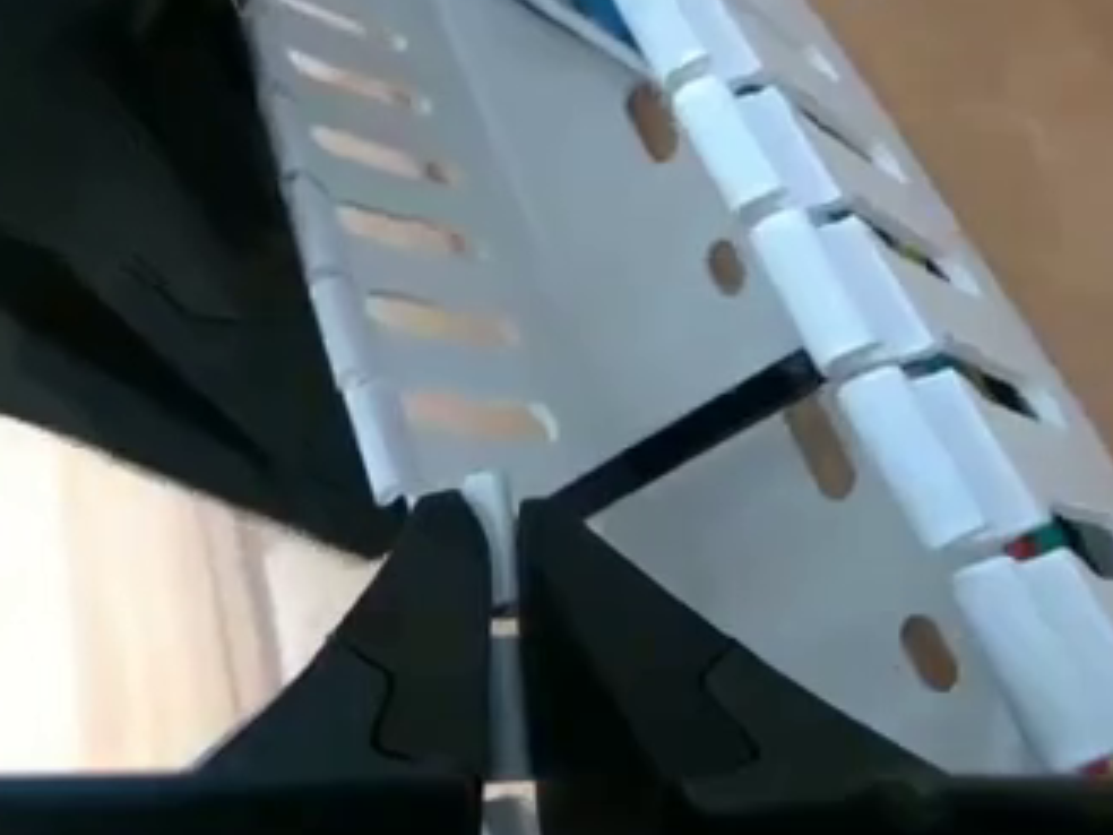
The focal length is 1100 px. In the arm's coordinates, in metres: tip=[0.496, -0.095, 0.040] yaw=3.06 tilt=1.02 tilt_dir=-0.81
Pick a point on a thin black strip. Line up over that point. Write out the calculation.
Thin black strip: pixel (775, 388)
Where the gripper would land: (713, 569)
Error right in the picture ≈ 0.008 m
Error up in the picture ≈ 0.021 m
Picture right, in the arm's axes = (cos(yaw), sin(yaw)) = (cos(3.06), sin(3.06)) = (-0.997, 0.082)
Picture up, in the arm's axes = (-sin(yaw), cos(yaw)) = (-0.082, -0.997)
Move = error right · picture right + error up · picture up = 0.008 · (-0.997, 0.082) + 0.021 · (-0.082, -0.997) = (-0.010, -0.020) m
Goal = tip + move = (0.496, -0.095) + (-0.010, -0.020) = (0.486, -0.115) m
Length of the move = √((-0.010)² + (-0.020)²) = 0.022 m
Lined up before moving (within 0.02 m)? 0.022 ≥ 0.02, so no
